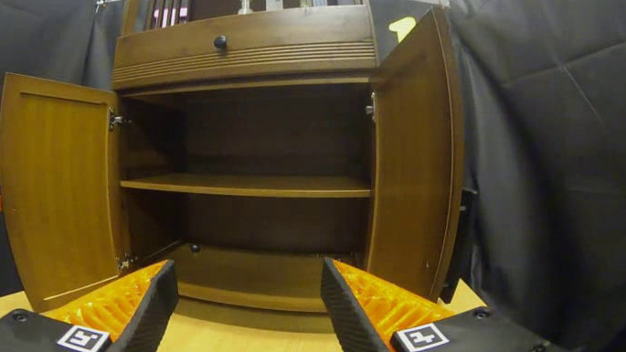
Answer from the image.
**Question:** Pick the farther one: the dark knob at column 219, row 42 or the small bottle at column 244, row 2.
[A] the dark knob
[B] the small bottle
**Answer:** [B]

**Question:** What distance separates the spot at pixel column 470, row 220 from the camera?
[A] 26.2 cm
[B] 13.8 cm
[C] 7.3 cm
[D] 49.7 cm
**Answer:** [A]

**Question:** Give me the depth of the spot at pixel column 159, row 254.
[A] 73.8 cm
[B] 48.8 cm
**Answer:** [A]

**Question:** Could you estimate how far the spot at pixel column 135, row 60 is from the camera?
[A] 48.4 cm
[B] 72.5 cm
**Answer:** [A]

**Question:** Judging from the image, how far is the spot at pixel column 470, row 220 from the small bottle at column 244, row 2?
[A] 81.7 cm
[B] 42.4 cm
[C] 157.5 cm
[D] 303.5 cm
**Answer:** [A]

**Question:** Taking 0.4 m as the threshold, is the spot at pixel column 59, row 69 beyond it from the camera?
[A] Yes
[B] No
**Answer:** [A]

